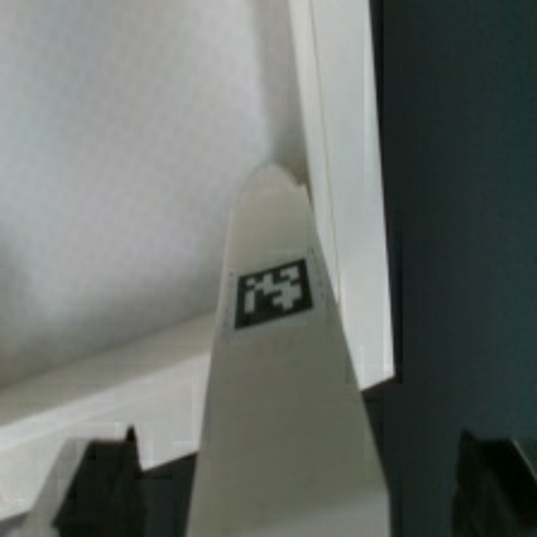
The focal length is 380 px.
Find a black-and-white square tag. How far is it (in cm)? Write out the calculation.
Location: (274, 293)
Endpoints: (239, 303), (308, 284)
Size in pixels = sqrt((308 - 239)^2 + (303 - 284)^2) = 72 px
True size: about 2.0 cm
Distance from the camera = focal length * true size / size in pixels = 380 * 2.0 / 72 = 10.6 cm
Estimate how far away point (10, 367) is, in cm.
19.8
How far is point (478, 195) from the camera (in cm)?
18.7
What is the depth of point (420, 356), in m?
0.204
